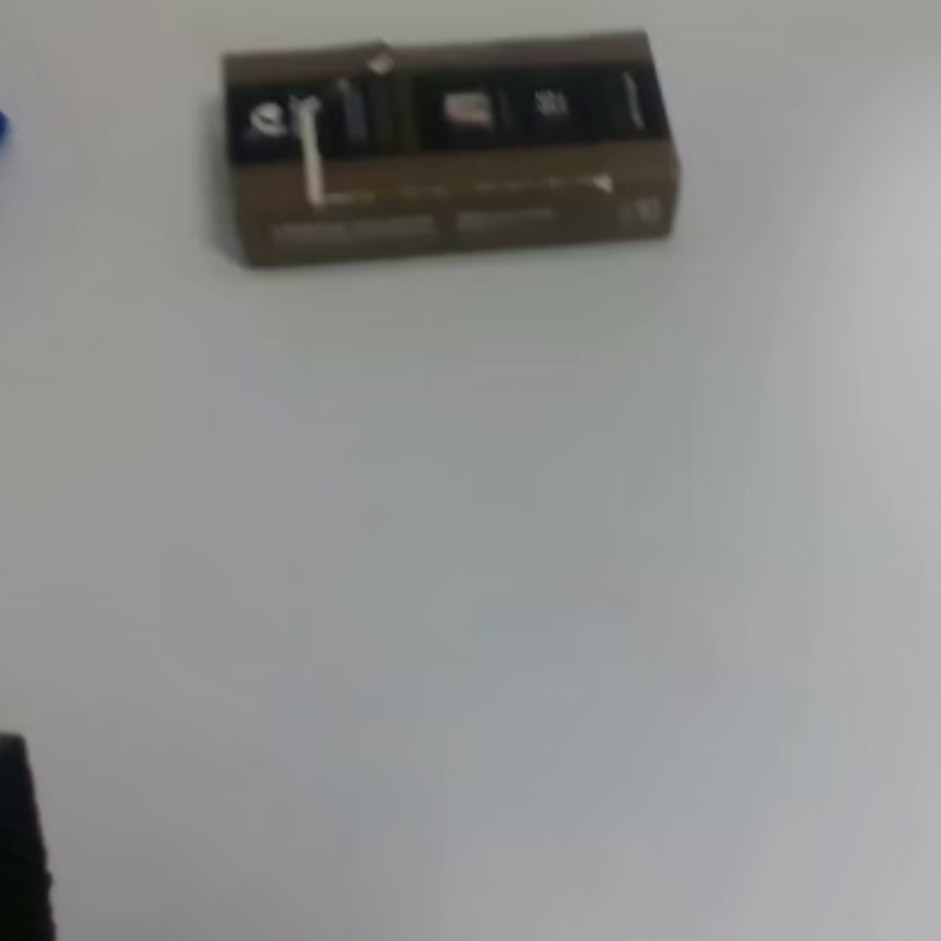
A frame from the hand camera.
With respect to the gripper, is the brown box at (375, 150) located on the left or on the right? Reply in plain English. Hmm, left.
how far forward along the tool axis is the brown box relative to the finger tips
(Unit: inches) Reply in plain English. Around 15.2 inches to go.
